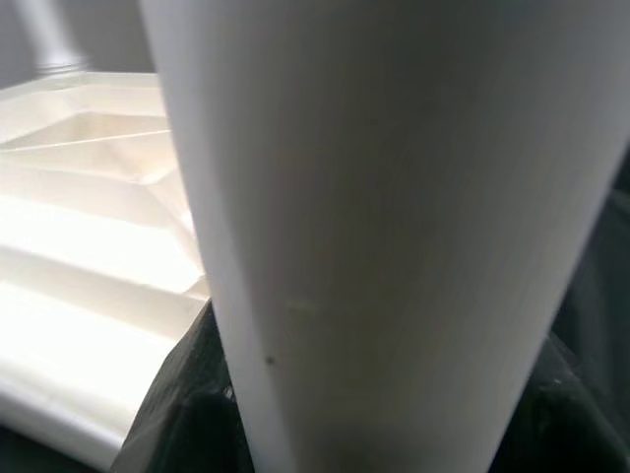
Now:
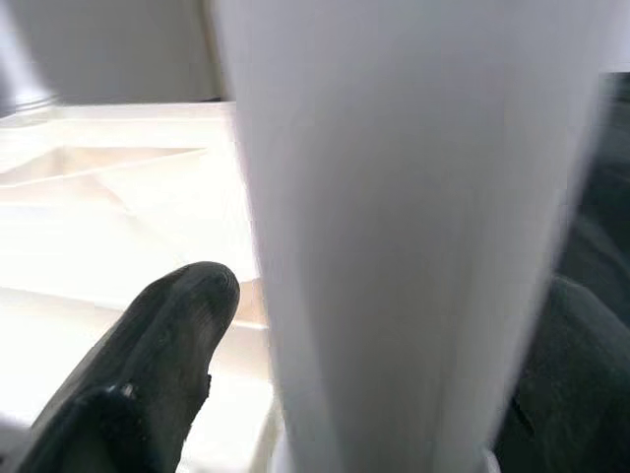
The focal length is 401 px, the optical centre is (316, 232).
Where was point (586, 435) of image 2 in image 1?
out of view
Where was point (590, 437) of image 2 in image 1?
out of view
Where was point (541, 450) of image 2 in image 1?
on the gripper
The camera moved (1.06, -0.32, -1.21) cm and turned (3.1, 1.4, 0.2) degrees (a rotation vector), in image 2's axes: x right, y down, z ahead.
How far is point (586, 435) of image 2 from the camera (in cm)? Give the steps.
In image 1: out of view, so can't triangulate
Depth: about 6.2 cm
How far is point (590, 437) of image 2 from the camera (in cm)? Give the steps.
In image 1: out of view, so can't triangulate
Depth: about 6.1 cm
